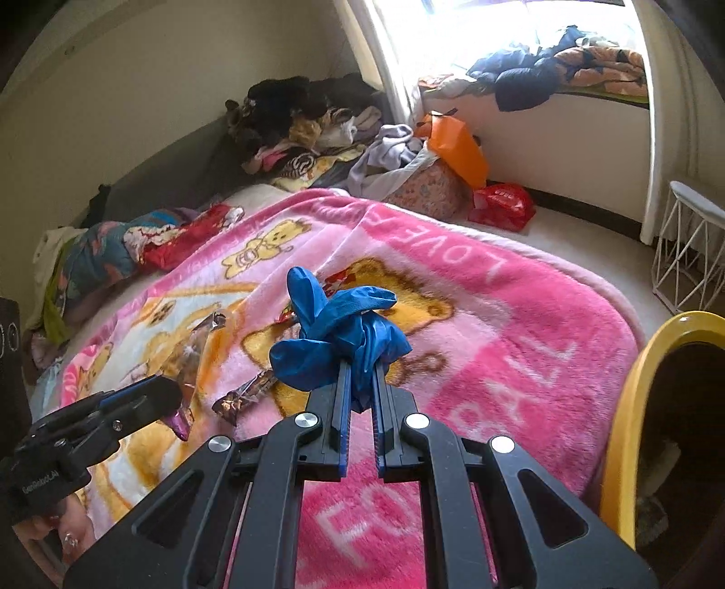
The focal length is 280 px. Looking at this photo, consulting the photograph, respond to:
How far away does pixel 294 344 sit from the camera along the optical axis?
122 millimetres

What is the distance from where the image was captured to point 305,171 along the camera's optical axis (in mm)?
1503

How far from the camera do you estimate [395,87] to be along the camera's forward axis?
1339mm

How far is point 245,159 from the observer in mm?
1603

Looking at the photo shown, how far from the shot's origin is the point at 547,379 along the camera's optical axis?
6.79 inches

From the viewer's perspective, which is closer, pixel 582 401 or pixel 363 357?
pixel 363 357

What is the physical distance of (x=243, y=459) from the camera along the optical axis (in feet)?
0.214

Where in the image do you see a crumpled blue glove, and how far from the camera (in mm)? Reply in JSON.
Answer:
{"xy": [337, 336], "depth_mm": 120}

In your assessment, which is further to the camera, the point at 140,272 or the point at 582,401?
the point at 140,272

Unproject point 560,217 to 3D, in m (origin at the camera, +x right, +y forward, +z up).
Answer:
(1.040, 1.134, 0.416)

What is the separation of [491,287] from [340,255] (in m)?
0.201

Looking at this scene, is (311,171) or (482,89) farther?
(311,171)

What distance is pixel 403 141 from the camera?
1287mm

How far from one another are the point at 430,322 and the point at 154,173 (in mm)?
2258

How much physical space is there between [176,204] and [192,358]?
2.120m

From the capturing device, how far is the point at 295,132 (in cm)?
139.9

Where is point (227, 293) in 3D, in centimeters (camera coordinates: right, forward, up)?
(-23.1, 44.1, 0.7)

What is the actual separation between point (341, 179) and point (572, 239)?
1.295 metres

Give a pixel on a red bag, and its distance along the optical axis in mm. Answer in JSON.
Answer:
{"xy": [501, 203], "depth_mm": 1191}

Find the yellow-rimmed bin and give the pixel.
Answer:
(634,408)
